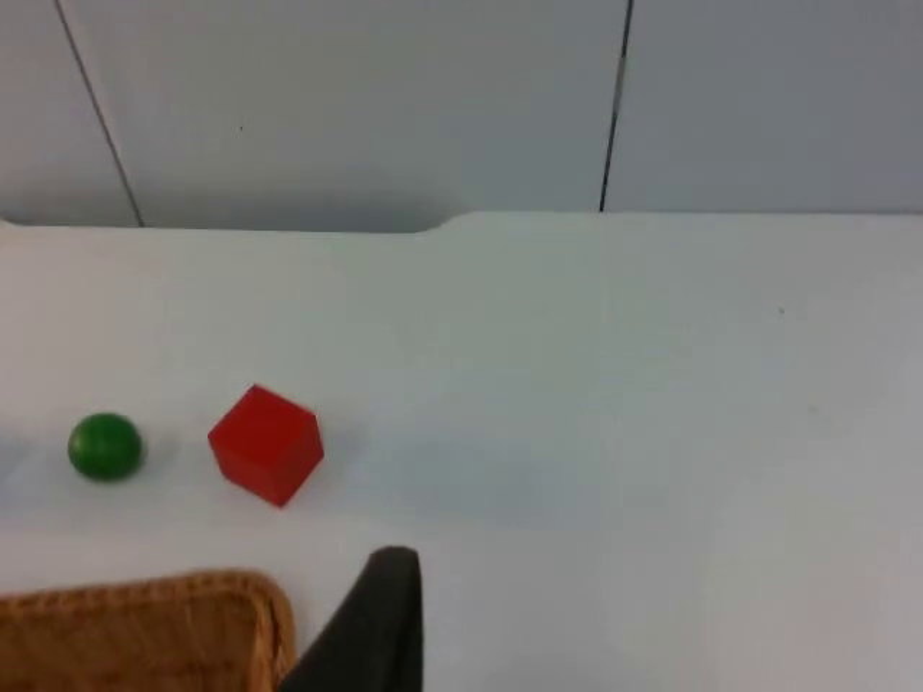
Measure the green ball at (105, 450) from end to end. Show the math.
Real span ≈ 4.3 cm
Opposite edges: (105, 413), (105, 480)
Span in pixels = 480 − 413 = 67 px
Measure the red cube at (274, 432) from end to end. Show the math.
Real span ≈ 6.4 cm
Opposite edges: (235, 483), (297, 405)
Span in pixels = √((297 − 235)² + (483 − 405)²) = 100 px
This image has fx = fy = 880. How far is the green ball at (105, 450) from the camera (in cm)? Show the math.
Depth = focal length × real span ÷ span in pixels = 880 × 4.3 ÷ 67 = 56.5 cm
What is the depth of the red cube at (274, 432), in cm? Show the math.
Depth = focal length × real span ÷ span in pixels = 880 × 6.4 ÷ 100 = 56.3 cm
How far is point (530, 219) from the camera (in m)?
0.726
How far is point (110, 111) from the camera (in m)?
0.672
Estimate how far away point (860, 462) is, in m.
0.570
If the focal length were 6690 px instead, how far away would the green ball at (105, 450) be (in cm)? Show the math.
Depth = focal length × real span ÷ span in pixels = 6690 × 4.3 ÷ 67 = 429.4 cm
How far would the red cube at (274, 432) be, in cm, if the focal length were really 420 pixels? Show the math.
Depth = focal length × real span ÷ span in pixels = 420 × 6.4 ÷ 100 = 26.9 cm
